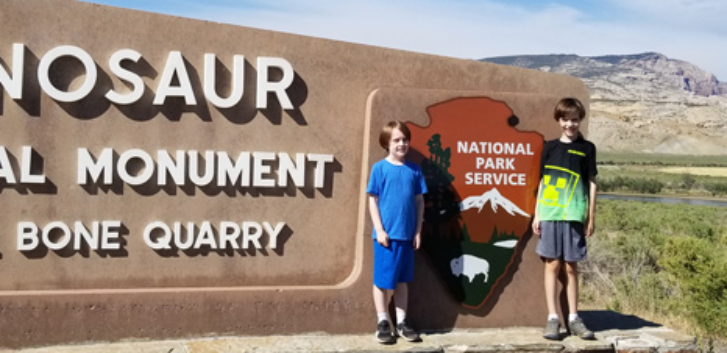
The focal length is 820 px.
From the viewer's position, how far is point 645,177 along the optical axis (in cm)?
6854

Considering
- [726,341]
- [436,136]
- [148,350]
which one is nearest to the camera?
[148,350]

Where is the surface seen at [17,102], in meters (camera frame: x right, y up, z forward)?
(-2.12, 0.45, 4.92)

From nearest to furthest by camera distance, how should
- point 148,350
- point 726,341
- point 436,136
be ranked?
point 148,350 < point 436,136 < point 726,341

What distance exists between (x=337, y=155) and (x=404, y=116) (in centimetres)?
53

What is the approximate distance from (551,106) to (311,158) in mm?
1817

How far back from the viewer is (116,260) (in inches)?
204

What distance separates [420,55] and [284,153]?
122 cm

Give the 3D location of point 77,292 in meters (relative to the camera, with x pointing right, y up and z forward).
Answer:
(-1.74, -0.71, 4.95)

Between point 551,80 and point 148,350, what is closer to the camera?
point 148,350

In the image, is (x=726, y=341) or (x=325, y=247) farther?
(x=726, y=341)

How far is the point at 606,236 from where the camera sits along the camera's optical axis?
744 inches

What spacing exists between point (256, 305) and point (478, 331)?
157cm

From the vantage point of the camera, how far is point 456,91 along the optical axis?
5823mm

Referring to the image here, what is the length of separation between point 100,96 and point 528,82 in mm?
3023

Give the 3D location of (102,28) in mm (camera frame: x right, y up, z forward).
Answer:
(-1647, 929, 5071)

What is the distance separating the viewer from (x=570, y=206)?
5.68 metres

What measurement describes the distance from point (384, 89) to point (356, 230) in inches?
38.9

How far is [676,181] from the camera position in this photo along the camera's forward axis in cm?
6339

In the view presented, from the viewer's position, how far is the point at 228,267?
544cm

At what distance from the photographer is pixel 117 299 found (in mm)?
5010

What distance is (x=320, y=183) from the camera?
5596mm
